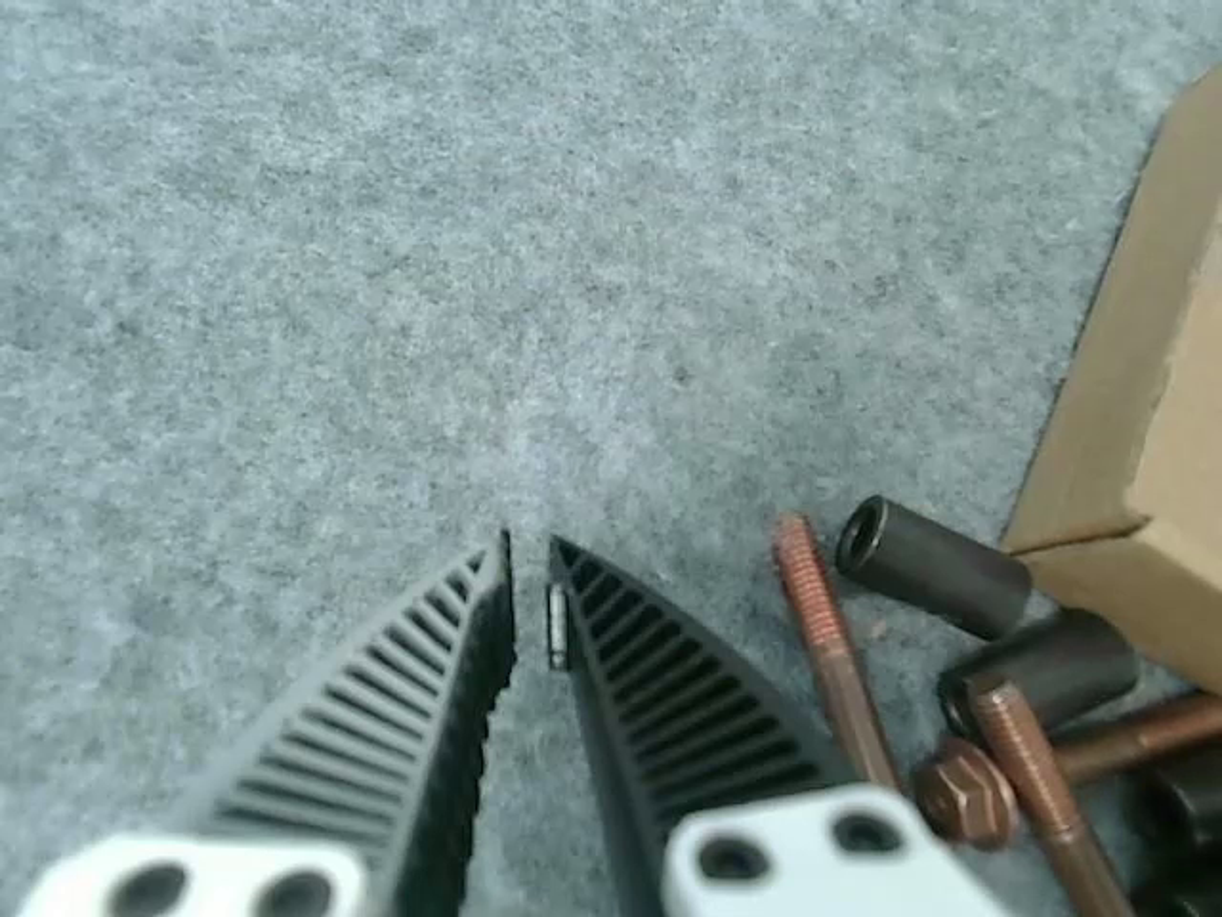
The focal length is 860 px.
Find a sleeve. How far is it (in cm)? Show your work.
Location: (932, 568)
Edge pixels: (916, 605), (952, 529)
Span in pixels = sqrt((952 - 916)**2 + (605 - 529)**2) = 84 px
Physical span ~ 1.6 cm
Distance from the camera = focal length * physical span / span in pixels = 860 * 1.6 / 84 = 16.4 cm
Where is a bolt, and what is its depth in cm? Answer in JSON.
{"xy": [823, 640], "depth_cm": 16.0}
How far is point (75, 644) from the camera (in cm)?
14.8
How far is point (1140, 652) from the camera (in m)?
0.18
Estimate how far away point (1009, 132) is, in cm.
21.9
